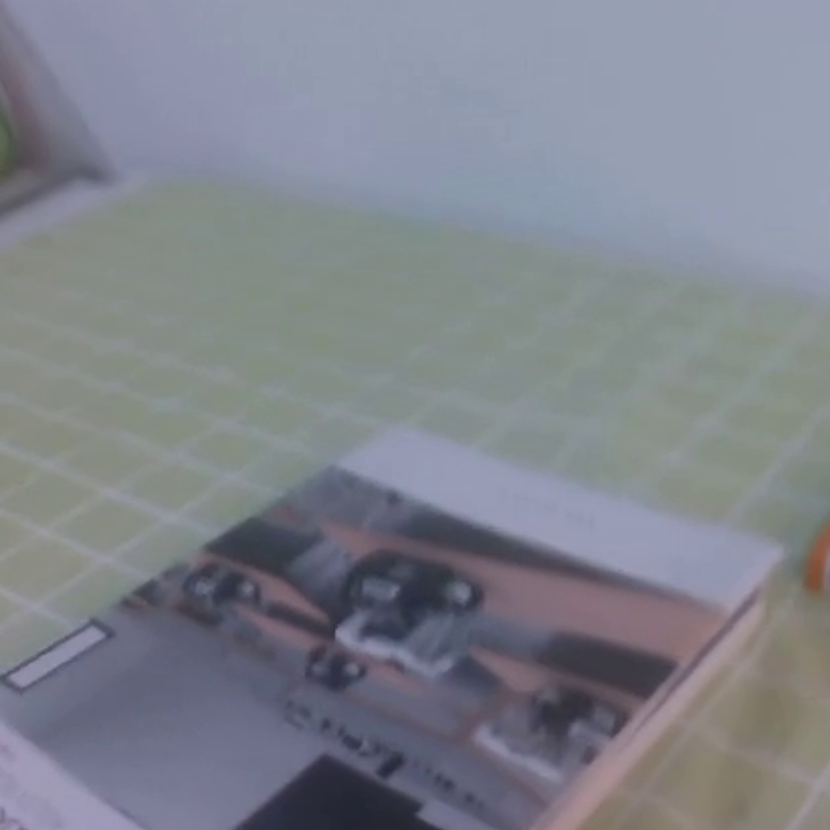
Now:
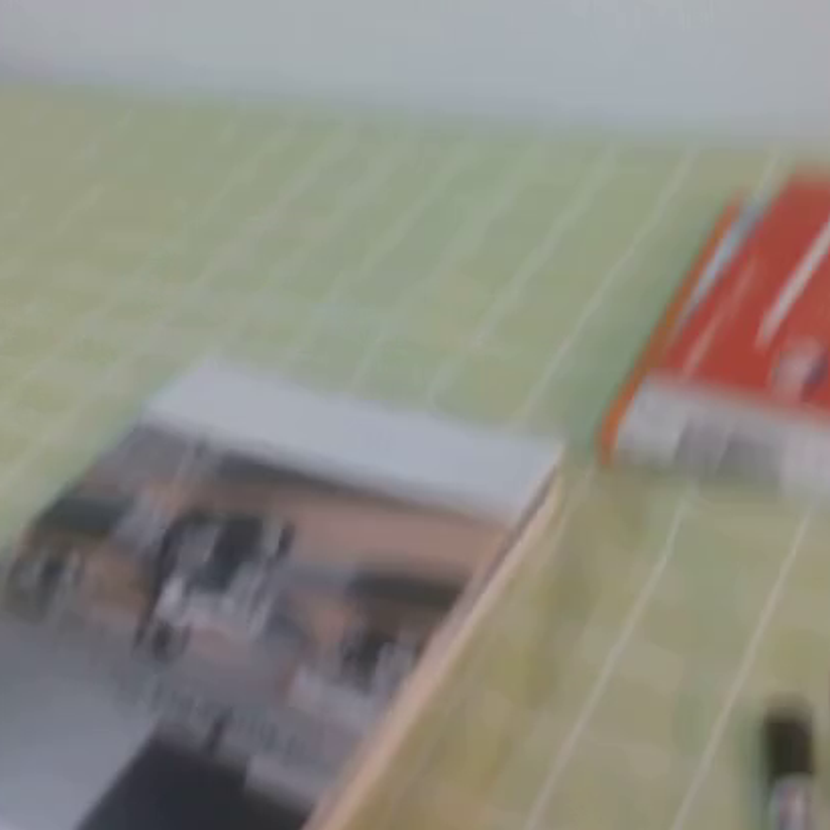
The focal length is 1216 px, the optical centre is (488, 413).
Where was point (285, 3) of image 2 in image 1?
[513, 136]
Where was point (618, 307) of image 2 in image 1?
[826, 448]
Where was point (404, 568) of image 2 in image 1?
[602, 642]
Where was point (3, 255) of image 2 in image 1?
[200, 322]
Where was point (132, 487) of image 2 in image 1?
[321, 522]
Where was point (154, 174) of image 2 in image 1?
[355, 275]
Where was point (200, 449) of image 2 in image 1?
[394, 499]
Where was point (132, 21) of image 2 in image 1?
[358, 140]
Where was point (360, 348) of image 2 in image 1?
[550, 447]
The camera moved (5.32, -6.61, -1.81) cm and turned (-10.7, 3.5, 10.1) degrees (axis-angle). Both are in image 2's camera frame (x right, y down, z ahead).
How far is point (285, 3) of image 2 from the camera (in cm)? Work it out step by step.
In image 1: (513, 136)
Lens distortion: small
Corrected for the turn = (513, 136) rotated by (10.7, -3.5, -10.1) degrees = (365, -110)
Disparity in y = -110 − 3 = -113 px
Pixels from centre = -110 − 413 = -523 px
Depth = (focal length × move down − pixels from centre × move ahead) ÷ disparity = (1216 × (-6.61) − (-523) × (-1.81)) ÷ (-113) = (-8037.76 − 946.63) ÷ (-113) = -8984.39 ÷ (-113) = 79.5 cm
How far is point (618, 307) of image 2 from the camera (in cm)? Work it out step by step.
In image 1: (826, 448)
Lens distortion: small
Corrected for the turn = (826, 448) rotated by (10.7, -3.5, -10.1) degrees = (733, 168)
Disparity in y = 168 − 307 = -139 px
Pixels from centre = 168 − 413 = -245 px
Depth = (focal length × move down − pixels from centre × move ahead) ÷ disparity = (1216 × (-6.61) − (-245) × (-1.81)) ÷ (-139) = (-8037.76 − 443.45) ÷ (-139) = -8481.21 ÷ (-139) = 61.0 cm
